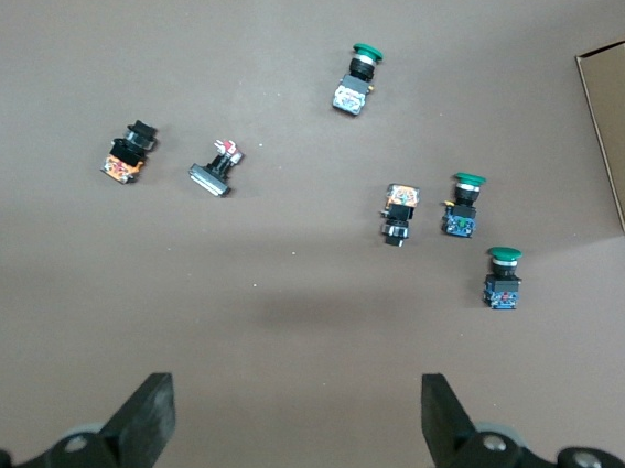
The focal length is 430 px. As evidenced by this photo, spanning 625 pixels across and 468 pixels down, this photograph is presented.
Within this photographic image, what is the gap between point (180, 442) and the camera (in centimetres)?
59.5

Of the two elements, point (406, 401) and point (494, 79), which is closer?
point (494, 79)

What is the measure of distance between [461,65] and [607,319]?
15.60 inches

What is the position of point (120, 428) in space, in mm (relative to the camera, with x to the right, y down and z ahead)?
(-52, 53, 116)

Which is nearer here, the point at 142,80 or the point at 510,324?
the point at 142,80

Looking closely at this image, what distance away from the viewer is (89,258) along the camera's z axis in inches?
21.91

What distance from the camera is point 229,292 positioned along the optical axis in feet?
1.85

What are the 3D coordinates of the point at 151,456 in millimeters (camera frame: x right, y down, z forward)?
(-50, 70, 133)

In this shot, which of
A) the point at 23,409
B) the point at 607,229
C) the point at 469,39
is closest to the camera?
the point at 469,39

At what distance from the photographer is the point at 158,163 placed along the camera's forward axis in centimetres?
53.8

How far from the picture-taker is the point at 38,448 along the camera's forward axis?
0.59 meters

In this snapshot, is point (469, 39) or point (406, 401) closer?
point (469, 39)

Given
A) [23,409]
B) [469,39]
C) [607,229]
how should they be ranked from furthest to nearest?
[23,409] → [607,229] → [469,39]

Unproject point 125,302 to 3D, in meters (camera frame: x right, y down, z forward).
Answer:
(-0.248, 0.090, 0.565)

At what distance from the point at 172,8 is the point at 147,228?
27.1cm

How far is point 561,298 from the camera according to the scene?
1.856ft

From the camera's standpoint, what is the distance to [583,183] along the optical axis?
0.54 m

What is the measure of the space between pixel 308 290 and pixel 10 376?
42.3 centimetres

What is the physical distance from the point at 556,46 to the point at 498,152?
144 mm

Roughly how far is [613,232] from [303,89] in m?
0.45

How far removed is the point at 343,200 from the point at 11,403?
1.745ft

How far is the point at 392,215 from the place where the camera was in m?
0.53

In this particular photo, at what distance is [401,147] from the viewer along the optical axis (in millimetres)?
535
